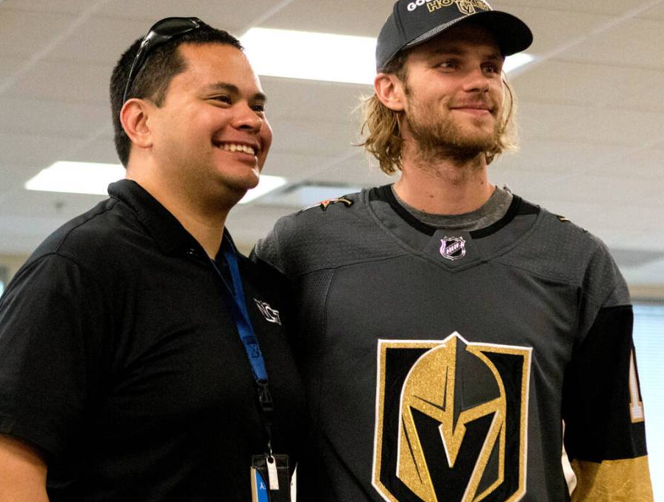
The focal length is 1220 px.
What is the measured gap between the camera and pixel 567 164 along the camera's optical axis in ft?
24.9

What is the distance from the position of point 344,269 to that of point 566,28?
10.9 feet

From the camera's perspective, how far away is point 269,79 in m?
5.88

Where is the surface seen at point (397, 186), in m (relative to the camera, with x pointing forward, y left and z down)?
(2.28, -0.12, -0.12)

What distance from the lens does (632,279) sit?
39.4 feet

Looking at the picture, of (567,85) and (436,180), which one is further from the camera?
(567,85)

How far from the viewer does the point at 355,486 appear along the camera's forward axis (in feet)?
6.67

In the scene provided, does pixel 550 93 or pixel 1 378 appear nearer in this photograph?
pixel 1 378

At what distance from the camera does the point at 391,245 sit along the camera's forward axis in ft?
7.08

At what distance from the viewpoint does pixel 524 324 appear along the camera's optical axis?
2.08 metres

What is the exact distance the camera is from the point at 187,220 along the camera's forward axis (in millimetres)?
2018

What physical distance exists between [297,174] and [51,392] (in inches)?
243

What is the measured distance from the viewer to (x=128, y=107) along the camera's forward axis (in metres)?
2.03

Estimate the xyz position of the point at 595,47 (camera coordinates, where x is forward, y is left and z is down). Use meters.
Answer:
(5.42, -1.17, -0.90)

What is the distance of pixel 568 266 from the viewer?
84.6 inches

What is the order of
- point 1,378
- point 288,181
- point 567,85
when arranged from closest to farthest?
point 1,378 → point 567,85 → point 288,181

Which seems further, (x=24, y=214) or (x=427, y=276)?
(x=24, y=214)

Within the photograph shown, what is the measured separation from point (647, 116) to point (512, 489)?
15.8 ft

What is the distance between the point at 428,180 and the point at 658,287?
35.2 feet

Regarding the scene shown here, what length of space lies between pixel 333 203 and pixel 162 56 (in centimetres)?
45

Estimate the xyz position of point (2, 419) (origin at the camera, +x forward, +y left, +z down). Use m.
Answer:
(1.62, 0.44, 0.22)

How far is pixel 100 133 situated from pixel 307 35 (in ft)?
6.53

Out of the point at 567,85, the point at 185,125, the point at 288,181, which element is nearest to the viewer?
the point at 185,125
